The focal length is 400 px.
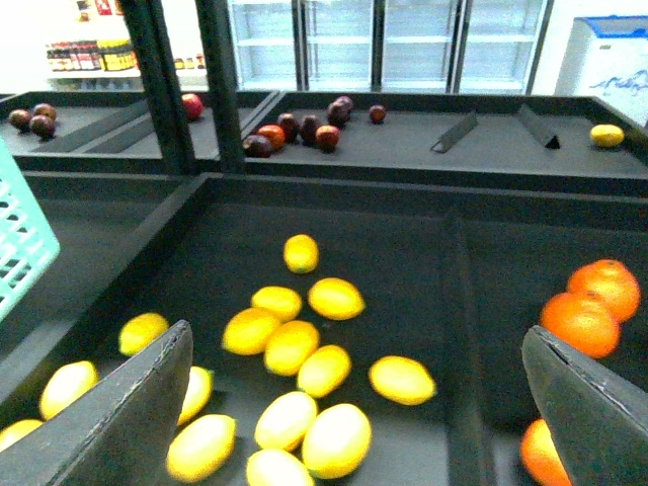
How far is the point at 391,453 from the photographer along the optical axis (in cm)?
46.6

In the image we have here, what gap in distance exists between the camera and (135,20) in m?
0.775

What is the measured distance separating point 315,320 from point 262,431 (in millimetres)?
236

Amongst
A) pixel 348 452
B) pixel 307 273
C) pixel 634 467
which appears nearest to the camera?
pixel 634 467

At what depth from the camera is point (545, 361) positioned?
9.1 cm

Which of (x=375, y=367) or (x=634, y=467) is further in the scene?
(x=375, y=367)

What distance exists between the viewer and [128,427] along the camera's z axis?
72 mm

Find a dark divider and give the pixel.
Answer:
(461,334)

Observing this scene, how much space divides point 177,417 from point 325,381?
444mm

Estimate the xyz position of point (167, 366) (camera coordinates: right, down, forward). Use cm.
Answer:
(-3.3, 2.5, 8.4)

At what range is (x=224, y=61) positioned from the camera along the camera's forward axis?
85.2 cm

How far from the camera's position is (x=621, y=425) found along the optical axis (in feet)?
0.233

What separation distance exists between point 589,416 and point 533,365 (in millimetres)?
19

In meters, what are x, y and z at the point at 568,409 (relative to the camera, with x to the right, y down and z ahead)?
(0.051, 0.034, 0.083)

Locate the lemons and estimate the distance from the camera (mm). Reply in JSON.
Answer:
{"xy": [335, 437], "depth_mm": 427}

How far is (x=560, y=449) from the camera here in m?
0.087

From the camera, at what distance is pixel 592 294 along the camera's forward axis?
1.911 ft

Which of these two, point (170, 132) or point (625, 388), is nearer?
point (625, 388)
